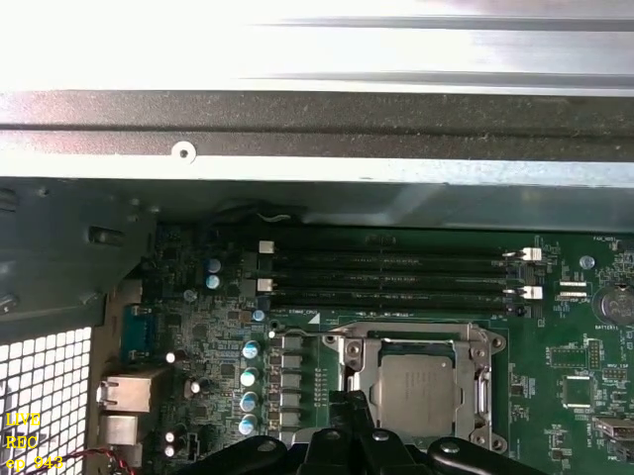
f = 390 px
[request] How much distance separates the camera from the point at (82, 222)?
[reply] 5.3 inches
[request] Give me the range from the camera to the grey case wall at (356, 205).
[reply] 7.4 inches
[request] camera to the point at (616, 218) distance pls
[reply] 7.3 inches
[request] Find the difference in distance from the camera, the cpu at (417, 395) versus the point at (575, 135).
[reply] 5.2 inches
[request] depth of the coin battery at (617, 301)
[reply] 8.5 inches
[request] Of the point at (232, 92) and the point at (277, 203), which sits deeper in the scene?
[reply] the point at (277, 203)
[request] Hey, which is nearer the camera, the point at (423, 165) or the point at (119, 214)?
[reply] the point at (423, 165)
